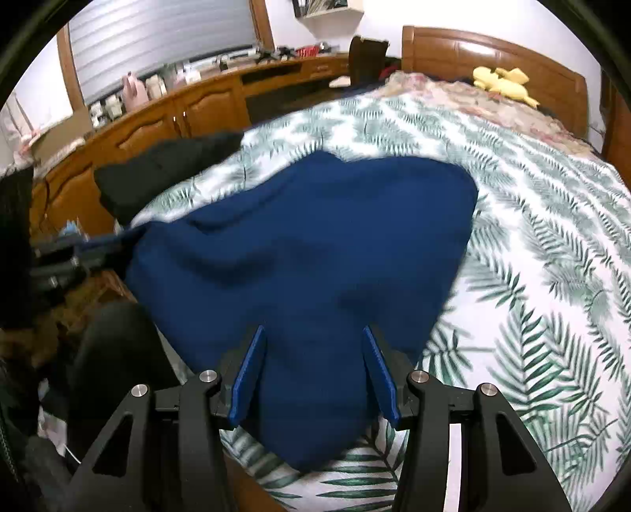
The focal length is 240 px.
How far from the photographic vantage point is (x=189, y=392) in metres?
0.064

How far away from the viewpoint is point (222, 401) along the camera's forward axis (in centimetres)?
6.6

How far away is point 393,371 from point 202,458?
0.218 feet

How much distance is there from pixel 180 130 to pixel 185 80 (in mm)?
505

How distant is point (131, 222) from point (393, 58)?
6.243ft

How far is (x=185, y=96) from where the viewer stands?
800 mm

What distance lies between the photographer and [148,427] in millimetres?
48

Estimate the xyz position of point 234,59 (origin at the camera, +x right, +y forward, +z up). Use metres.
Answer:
(-0.549, 1.155, 1.376)

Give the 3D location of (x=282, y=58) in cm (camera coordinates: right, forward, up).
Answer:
(-24.7, 128.3, 146.5)

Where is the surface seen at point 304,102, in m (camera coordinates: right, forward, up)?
(-0.085, 1.385, 1.077)

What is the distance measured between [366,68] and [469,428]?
1.554 metres

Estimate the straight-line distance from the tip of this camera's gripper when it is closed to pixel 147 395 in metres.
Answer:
0.091

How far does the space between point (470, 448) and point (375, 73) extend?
66.08 inches

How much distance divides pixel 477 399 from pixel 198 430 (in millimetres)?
87

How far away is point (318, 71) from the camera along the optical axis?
4.392 ft

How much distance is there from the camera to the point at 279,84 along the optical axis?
118.8cm

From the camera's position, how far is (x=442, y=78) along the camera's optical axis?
1.131 metres

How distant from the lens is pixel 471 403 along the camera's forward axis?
2.51 inches

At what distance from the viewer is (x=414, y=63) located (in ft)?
3.884
